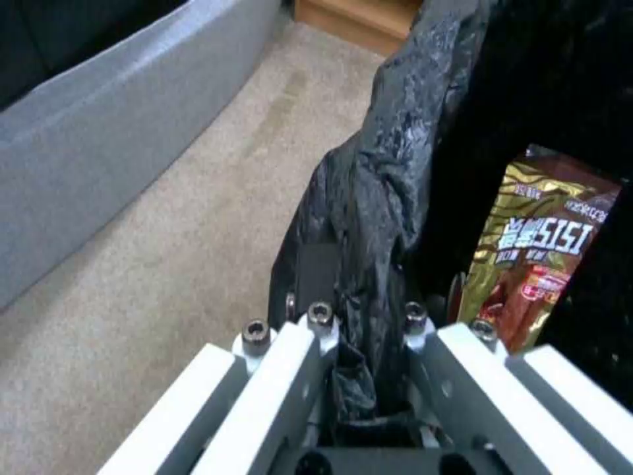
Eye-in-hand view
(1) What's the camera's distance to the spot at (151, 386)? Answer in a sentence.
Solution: Looking through the camera, the spot at (151, 386) is about 424mm away.
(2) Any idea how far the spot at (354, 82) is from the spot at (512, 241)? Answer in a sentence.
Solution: A straight line from the spot at (354, 82) to the spot at (512, 241) would be 731mm long.
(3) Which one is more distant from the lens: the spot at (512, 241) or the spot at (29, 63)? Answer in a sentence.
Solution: Comparing how far the spot at (512, 241) and the spot at (29, 63) are from the camera, the farther is the spot at (29, 63).
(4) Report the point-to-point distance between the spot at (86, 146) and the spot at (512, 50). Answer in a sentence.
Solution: distance from the spot at (86, 146) to the spot at (512, 50) is roughly 500mm
